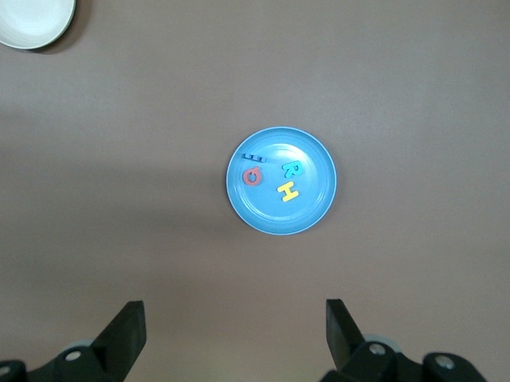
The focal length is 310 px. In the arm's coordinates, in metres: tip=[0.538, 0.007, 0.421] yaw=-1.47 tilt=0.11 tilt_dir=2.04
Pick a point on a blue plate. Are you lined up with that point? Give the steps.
Blue plate: at (280, 173)
Where the gripper would land: (271, 189)
Error right in the image ≈ 0.018 m
Error up in the image ≈ 0.031 m
Image right, in the arm's axes = (cos(yaw), sin(yaw)) = (cos(-1.47), sin(-1.47)) = (0.101, -0.995)
Image up, in the arm's axes = (-sin(yaw), cos(yaw)) = (0.995, 0.101)
Move = error right × image right + error up × image up = 0.018 × (0.101, -0.995) + 0.031 × (0.995, 0.101) = (0.033, -0.015) m
Target = tip + move = (0.538, 0.007) + (0.033, -0.015) = (0.571, -0.008) m
Length of the move = √(0.033² + (-0.015)²) = 0.036 m
Lined up (within 0.02 m)? 0.036 ≥ 0.02, so no
